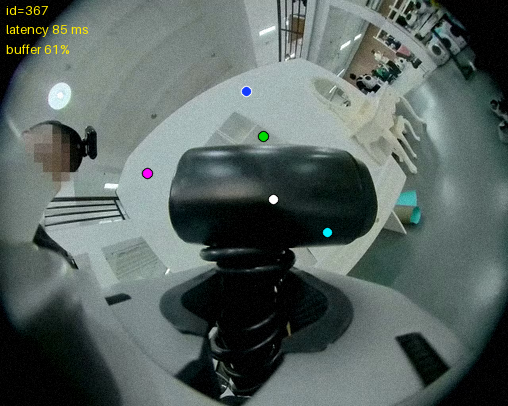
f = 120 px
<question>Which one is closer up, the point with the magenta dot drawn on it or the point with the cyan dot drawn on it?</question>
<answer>The point with the cyan dot drawn on it, by the look of it.</answer>
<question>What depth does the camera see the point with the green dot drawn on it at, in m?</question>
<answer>That's 1.17 meters.</answer>
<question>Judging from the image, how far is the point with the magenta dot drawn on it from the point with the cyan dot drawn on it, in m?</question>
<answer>Around 2.31 meters.</answer>
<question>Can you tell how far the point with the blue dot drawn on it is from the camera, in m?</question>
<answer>Somewhere near 1.23 meters.</answer>
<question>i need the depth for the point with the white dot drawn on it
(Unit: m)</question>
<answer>It's 0.05 meters away.</answer>
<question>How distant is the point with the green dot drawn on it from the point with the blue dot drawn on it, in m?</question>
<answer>approx 0.78 meters</answer>
